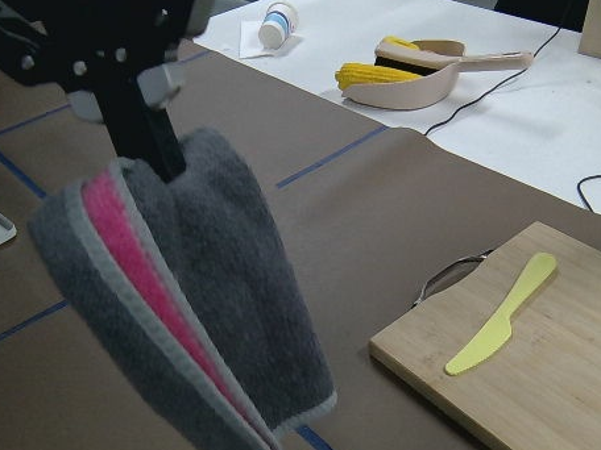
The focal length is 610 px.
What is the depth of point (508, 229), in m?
0.633
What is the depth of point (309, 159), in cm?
75.8
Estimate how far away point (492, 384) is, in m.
0.471
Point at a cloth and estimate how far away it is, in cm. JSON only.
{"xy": [177, 274], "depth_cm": 24.7}
